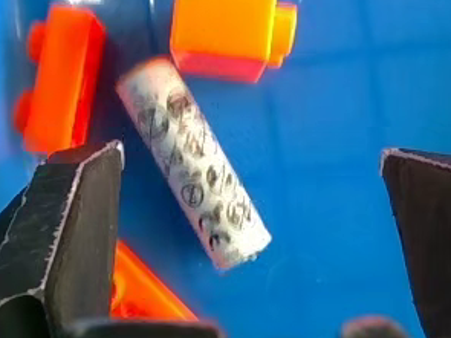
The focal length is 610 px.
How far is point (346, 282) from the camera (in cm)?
14.0
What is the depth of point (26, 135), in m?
0.13
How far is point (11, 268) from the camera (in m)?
0.07
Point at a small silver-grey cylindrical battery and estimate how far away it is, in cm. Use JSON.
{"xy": [162, 109], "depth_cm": 13.1}
